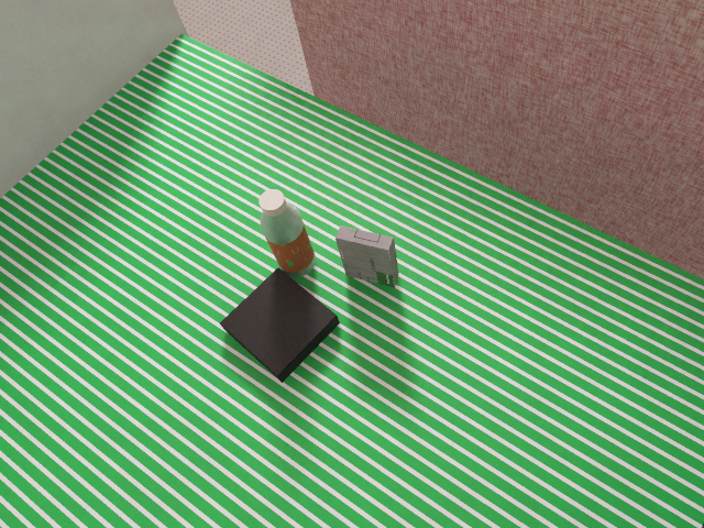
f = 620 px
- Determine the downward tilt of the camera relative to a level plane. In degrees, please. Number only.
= 60
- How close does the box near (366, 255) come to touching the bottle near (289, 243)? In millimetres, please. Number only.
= 48
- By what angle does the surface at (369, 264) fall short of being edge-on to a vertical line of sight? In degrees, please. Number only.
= 0
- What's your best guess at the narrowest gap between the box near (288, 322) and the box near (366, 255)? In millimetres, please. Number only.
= 56
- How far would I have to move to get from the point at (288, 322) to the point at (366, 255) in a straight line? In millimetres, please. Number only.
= 132
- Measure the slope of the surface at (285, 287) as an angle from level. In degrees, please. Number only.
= 0
